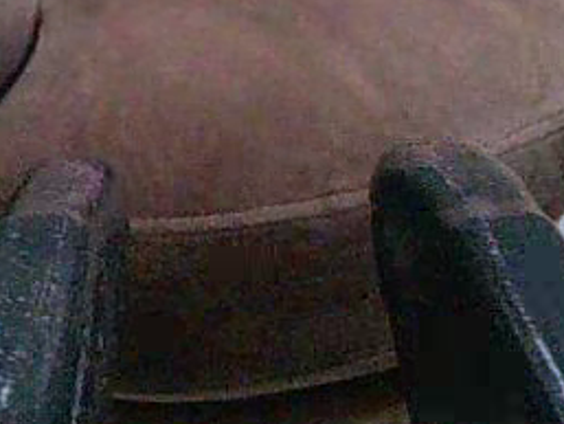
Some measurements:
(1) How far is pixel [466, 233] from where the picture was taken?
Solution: I'd estimate 7.8 cm.
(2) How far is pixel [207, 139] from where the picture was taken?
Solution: I'd estimate 41.1 cm.
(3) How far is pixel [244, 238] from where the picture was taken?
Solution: I'd estimate 41.8 cm.
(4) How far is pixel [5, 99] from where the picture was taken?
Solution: I'd estimate 42.6 cm.
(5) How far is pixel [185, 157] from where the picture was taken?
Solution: I'd estimate 41.1 cm.
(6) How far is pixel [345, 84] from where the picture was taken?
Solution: I'd estimate 41.6 cm.
